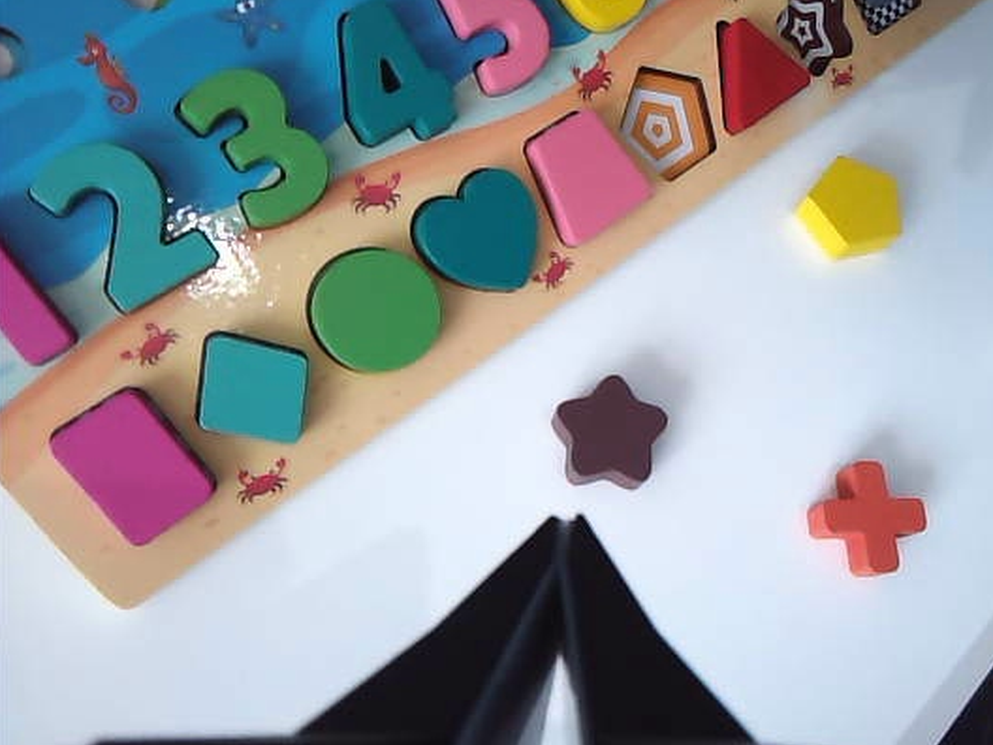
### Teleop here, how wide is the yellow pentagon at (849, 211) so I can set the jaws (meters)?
around 0.033 m

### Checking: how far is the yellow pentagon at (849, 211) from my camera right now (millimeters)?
around 285 mm

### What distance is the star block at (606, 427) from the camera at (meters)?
around 0.259 m

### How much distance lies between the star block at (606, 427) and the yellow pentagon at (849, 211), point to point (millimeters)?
around 111 mm

